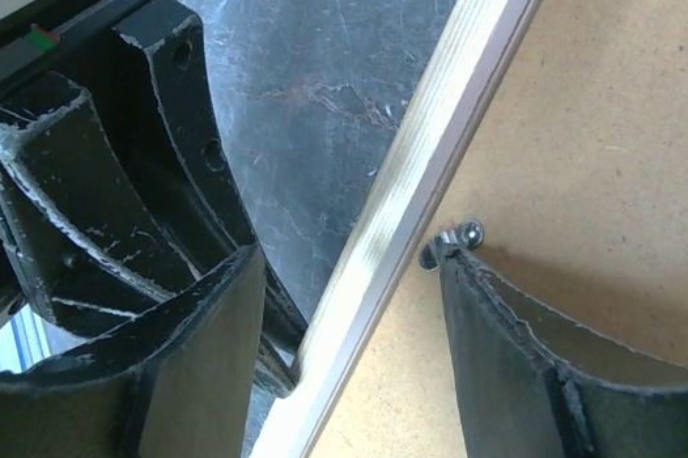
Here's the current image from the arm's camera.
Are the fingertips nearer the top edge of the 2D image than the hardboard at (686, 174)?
no
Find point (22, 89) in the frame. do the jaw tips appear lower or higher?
lower
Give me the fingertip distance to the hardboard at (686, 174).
8.0 cm
